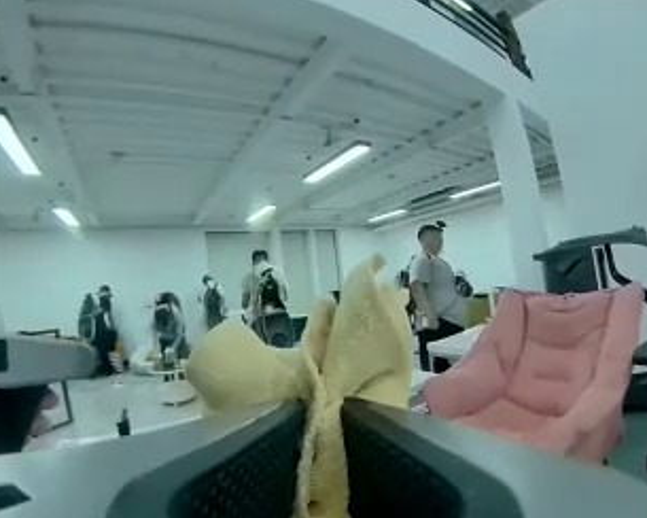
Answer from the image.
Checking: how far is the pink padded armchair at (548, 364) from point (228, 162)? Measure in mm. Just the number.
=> 3853
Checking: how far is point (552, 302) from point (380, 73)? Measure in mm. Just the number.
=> 2187
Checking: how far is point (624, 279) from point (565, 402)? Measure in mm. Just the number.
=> 1037
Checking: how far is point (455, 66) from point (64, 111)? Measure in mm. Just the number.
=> 3152
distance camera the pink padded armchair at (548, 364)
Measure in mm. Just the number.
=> 1115
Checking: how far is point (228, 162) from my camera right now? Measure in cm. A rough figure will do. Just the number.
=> 386
